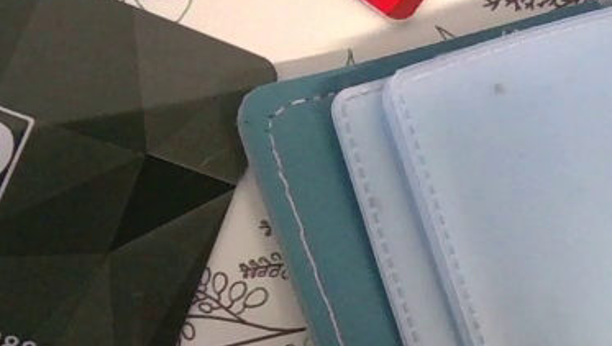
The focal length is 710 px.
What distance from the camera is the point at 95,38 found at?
10.6cm

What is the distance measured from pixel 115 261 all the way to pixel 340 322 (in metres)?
0.031

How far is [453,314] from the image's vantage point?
3.60 inches

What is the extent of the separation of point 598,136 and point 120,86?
0.066m

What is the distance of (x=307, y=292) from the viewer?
95mm

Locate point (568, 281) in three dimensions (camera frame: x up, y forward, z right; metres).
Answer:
(-0.015, 0.092, 0.036)

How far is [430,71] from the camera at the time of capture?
96 millimetres

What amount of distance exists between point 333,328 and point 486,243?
0.077 ft

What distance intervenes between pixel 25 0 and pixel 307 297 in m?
0.056

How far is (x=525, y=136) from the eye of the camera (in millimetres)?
94

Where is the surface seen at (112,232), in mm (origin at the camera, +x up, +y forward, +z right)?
(-8, 101, -26)

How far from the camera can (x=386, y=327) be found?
0.307ft

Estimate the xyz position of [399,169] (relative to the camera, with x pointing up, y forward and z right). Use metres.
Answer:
(0.000, 0.095, 0.013)

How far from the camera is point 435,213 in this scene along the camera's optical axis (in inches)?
3.66

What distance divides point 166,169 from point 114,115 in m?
0.010

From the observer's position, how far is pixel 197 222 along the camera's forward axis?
0.334 ft

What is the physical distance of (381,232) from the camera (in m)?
0.094

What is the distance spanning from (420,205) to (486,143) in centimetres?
1.2
